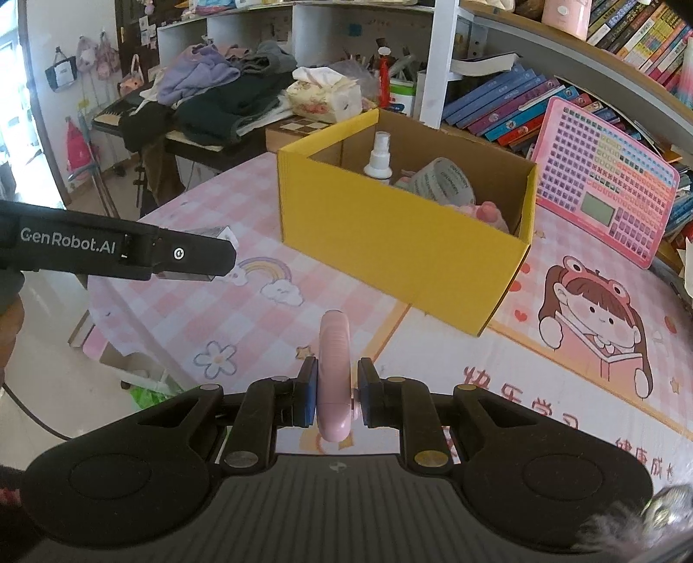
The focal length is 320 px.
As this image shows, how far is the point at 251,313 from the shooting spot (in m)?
0.30

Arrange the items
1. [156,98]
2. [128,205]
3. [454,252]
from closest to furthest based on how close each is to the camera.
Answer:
[454,252], [156,98], [128,205]

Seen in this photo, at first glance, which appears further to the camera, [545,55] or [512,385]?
[545,55]

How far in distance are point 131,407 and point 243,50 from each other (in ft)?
3.84

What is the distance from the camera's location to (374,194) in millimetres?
260

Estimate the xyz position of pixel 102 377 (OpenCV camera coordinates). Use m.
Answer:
(-0.891, 0.343, 0.974)

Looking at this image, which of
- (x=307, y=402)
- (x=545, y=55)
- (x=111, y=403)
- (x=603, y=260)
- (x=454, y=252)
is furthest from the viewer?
(x=111, y=403)

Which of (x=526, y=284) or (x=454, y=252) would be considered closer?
(x=454, y=252)

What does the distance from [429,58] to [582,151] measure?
1.094ft

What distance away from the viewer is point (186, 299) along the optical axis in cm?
31.1

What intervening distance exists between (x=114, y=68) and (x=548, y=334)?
2.75 m

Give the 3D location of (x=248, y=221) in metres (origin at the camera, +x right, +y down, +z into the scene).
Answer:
(-0.111, -0.087, 0.404)

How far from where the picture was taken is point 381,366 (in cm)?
27.2

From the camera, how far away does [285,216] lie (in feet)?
1.12

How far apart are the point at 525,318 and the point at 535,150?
361 mm

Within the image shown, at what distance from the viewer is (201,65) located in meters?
0.56

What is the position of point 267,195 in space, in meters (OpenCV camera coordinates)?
(-0.096, -0.134, 0.448)

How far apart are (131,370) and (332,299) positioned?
92.7 centimetres

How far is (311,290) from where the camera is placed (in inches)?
12.90

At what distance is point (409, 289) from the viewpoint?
308mm

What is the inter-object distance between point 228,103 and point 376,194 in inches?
19.14

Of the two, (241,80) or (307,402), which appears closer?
(307,402)

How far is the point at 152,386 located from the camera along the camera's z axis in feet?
2.94
